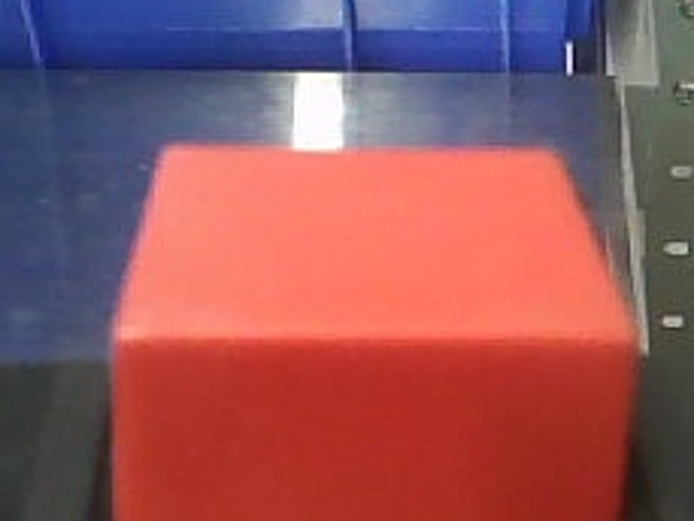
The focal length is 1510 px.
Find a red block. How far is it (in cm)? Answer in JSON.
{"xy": [377, 365], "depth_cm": 9.3}
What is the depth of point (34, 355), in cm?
45.6
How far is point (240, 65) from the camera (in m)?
0.626
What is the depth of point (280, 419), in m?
0.094
